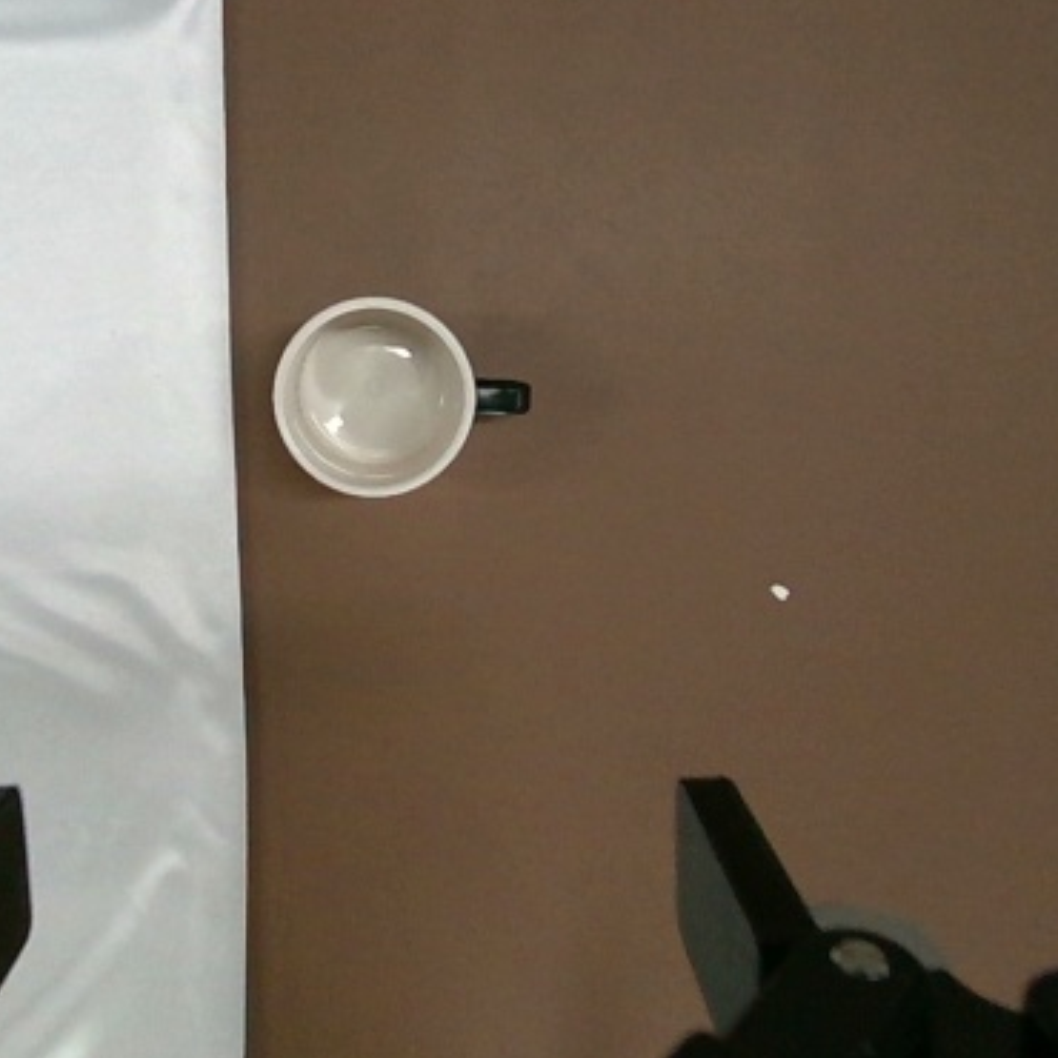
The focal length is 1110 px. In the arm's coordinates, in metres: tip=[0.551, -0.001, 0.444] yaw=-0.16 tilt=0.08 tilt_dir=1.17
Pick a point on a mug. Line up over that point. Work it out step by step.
Mug: pixel (373, 398)
Going straight down, the gripper lands at: (384, 487)
Error right in the image ≈ -0.006 m
Error up in the image ≈ 0.042 m
Image right, in the arm's axes = (cos(yaw), sin(yaw)) = (cos(-0.16), sin(-0.16)) = (0.987, -0.159)
Image up, in the arm's axes = (-sin(yaw), cos(yaw)) = (0.159, 0.987)
Move = error right * image right + error up * image up = -0.006 * (0.987, -0.159) + 0.042 * (0.159, 0.987) = (0.001, 0.042) m
New position = tip + move = (0.551, -0.001) + (0.001, 0.042) = (0.552, 0.041) m
Length of the move = sqrt(0.001^2 + 0.042^2) = 0.042 m
Already lined up (within 0.02 m)? 0.042 >= 0.02, so no
